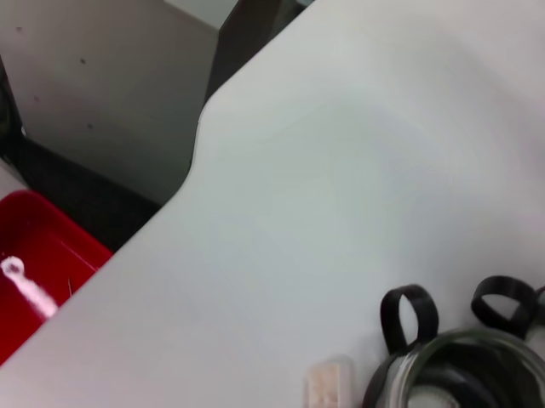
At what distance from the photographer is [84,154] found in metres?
0.802

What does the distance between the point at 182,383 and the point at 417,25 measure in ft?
0.822

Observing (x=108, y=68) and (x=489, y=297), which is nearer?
(x=489, y=297)

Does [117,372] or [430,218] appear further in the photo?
[430,218]

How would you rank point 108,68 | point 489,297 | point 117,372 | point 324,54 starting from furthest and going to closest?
1. point 108,68
2. point 324,54
3. point 489,297
4. point 117,372

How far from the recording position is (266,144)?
264mm

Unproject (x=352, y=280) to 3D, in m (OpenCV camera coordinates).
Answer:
(0.035, 0.035, 0.243)

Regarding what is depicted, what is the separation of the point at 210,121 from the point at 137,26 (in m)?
0.352

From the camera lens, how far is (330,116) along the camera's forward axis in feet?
0.919

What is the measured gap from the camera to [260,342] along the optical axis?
221mm

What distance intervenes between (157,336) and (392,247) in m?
0.119

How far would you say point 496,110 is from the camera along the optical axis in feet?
1.013

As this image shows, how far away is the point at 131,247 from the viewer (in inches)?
8.91

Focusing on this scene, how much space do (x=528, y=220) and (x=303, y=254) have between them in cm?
12.9

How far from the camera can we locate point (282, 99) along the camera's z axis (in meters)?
0.277

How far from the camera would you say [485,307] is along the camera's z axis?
0.814 ft

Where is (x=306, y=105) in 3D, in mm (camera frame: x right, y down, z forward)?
(16, -55, 279)

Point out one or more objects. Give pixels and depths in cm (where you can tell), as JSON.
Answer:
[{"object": "teacup", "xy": [464, 370], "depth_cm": 21.8}, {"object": "pale block", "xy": [328, 387], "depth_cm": 21.4}, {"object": "red container", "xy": [34, 264]}]
